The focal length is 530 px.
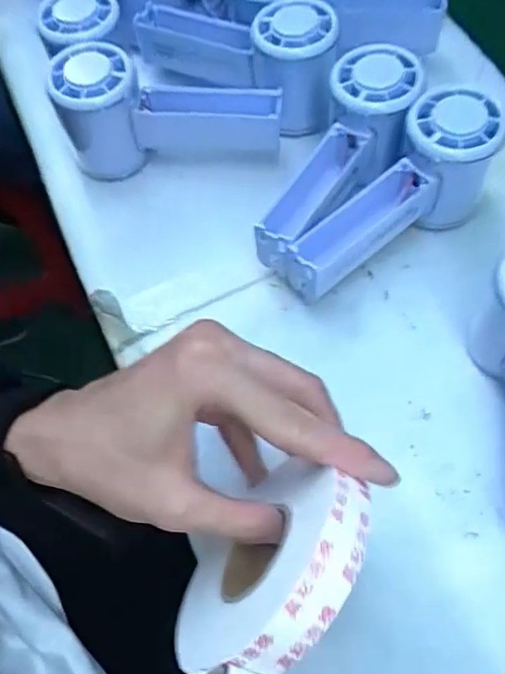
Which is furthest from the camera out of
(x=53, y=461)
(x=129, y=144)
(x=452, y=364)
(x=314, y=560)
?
(x=129, y=144)

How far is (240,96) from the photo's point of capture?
41.2cm

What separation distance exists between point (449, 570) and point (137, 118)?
0.35 meters

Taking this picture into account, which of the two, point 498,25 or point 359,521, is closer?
point 359,521

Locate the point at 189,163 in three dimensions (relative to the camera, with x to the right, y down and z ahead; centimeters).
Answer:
(-4.5, -11.4, 44.1)

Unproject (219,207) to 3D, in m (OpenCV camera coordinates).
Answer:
(-0.022, -0.077, 0.401)

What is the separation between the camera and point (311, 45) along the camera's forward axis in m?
0.40

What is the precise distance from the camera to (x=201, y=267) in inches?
15.03

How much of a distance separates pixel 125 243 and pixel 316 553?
29.2cm

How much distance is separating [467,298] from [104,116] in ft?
0.88

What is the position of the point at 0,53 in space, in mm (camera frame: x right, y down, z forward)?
(-215, -224, 545)

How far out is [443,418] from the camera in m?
0.30

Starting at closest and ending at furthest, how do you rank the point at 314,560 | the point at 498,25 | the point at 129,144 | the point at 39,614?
the point at 314,560 → the point at 39,614 → the point at 129,144 → the point at 498,25

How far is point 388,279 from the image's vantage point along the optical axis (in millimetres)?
360

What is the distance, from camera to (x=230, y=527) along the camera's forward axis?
20.5 centimetres

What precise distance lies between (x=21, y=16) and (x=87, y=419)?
1.472 feet

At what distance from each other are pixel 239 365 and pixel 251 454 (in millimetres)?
65

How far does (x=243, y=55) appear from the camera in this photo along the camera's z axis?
43.5 centimetres

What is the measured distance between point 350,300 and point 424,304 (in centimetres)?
4.7

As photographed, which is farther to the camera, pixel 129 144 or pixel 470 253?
pixel 129 144

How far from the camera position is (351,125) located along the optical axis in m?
0.38

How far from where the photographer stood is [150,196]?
0.43m

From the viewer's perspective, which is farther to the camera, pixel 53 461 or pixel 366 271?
pixel 366 271
